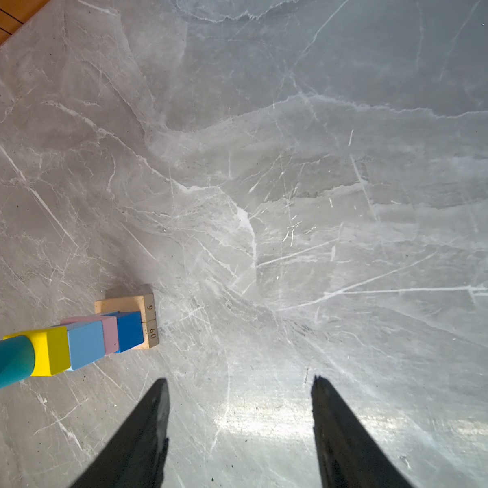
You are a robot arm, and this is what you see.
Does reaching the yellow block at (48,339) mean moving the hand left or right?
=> left
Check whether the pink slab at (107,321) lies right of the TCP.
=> nope
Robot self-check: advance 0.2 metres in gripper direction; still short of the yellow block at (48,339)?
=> nope
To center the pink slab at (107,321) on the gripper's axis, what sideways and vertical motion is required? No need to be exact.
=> left 12 centimetres, then down 8 centimetres
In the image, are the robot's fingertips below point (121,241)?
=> yep
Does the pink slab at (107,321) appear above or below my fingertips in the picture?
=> above
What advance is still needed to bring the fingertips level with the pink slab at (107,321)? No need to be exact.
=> 13 centimetres
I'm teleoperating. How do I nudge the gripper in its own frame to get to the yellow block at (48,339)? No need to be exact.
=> left 14 centimetres, then down 6 centimetres, then forward 9 centimetres
